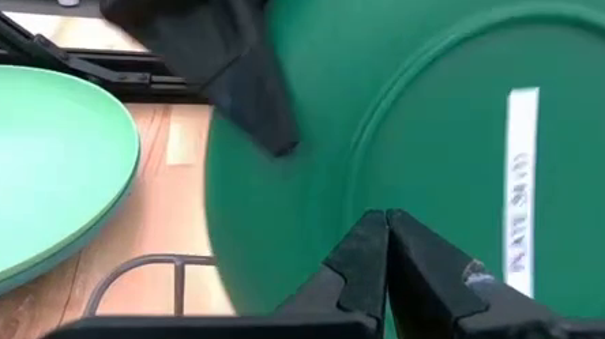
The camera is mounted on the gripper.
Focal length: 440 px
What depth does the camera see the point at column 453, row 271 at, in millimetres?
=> 70 millimetres or so.
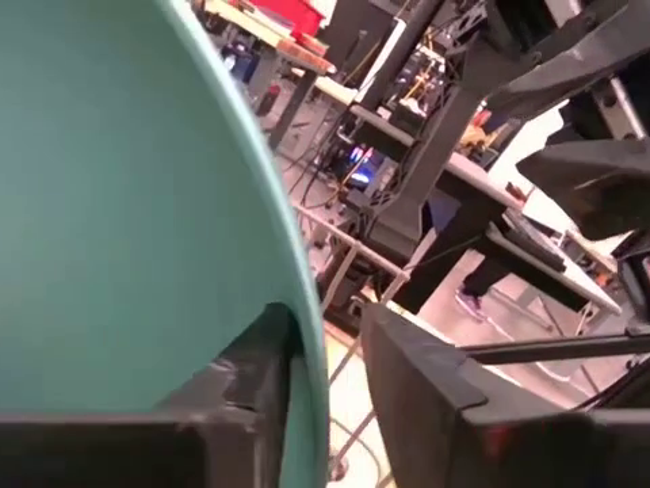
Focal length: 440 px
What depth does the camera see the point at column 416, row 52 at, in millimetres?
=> 1079 millimetres or so.
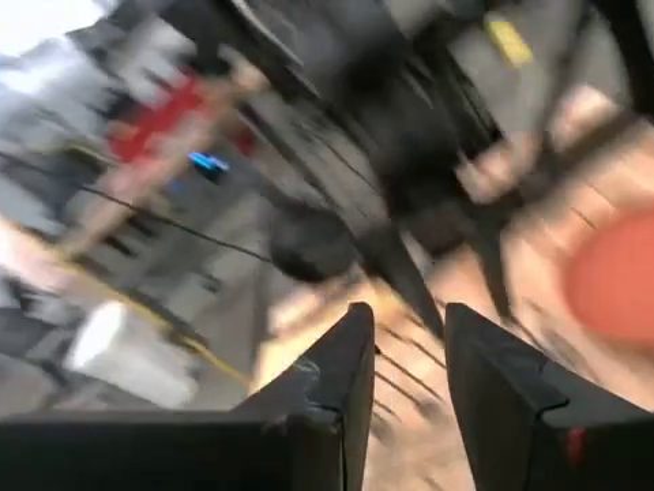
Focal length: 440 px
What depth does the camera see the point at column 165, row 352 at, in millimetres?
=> 2696 millimetres or so.
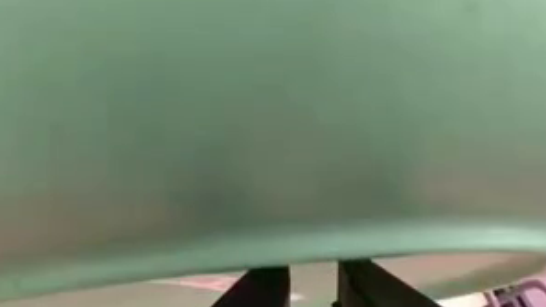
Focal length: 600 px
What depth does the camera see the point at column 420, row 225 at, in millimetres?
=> 89 millimetres or so.
